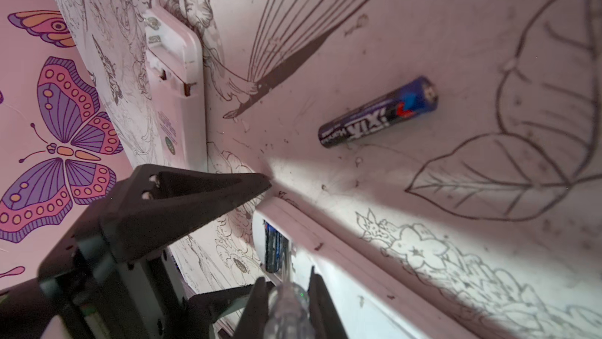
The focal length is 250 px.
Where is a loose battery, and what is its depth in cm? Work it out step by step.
Location: (377, 119)
Opposite edges: (322, 145), (435, 89)
Size in the image = sqrt((435 - 322)^2 + (145 - 89)^2) = 126 px
True size: about 4.3 cm
Depth = focal length * true size / size in the image = 250 * 4.3 / 126 = 8.5 cm
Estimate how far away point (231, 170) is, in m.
0.189
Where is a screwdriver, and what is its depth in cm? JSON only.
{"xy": [285, 331], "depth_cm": 6.7}
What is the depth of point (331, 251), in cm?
12.1
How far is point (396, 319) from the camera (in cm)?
9.9
